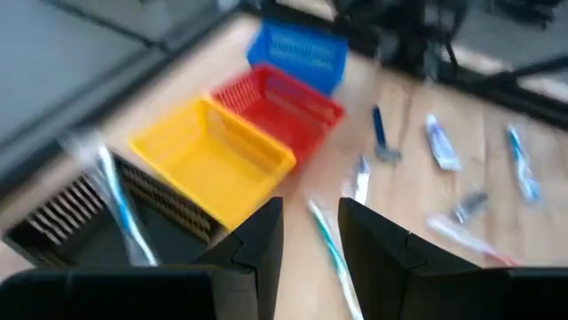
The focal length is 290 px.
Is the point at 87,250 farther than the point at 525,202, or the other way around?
the point at 525,202

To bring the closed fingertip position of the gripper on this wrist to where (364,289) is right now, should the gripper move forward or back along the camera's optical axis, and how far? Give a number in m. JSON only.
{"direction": "back", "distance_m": 0.028}

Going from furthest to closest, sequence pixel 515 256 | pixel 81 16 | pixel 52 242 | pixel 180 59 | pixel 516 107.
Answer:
pixel 81 16 > pixel 516 107 > pixel 180 59 > pixel 515 256 > pixel 52 242

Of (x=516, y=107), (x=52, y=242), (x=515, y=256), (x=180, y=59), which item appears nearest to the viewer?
(x=52, y=242)

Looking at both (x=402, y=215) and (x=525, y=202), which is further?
(x=525, y=202)

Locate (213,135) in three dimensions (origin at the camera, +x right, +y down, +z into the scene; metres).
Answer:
(-0.099, -0.036, 0.389)

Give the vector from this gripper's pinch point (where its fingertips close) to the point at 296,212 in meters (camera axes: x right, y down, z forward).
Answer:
(0.003, 0.041, 0.241)

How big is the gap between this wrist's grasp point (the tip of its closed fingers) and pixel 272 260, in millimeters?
34

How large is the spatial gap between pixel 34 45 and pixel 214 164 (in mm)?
2065

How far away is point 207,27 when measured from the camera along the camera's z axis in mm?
538

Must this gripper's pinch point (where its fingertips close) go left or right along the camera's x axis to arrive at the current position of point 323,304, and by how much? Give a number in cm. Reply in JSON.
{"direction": "right", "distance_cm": 2.7}

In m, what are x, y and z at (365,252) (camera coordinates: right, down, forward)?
(0.022, 0.025, 0.079)

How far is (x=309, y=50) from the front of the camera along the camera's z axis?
0.51m

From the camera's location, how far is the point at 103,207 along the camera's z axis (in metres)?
0.31

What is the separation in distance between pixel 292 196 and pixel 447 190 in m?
0.23

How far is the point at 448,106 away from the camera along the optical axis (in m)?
0.52

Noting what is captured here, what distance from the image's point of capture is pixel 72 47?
1.74 meters

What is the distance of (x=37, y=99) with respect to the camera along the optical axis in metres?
1.46

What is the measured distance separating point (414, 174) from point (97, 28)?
2.27m

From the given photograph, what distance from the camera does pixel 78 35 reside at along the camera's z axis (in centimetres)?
182.3

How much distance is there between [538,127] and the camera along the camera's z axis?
52.8cm

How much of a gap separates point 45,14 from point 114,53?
25.04 inches

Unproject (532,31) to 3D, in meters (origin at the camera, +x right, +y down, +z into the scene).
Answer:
(2.378, -1.261, 2.748)

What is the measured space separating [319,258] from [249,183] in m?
0.12

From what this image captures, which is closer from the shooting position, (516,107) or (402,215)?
(402,215)

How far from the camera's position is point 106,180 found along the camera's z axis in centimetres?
27.9

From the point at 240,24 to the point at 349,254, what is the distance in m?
0.60
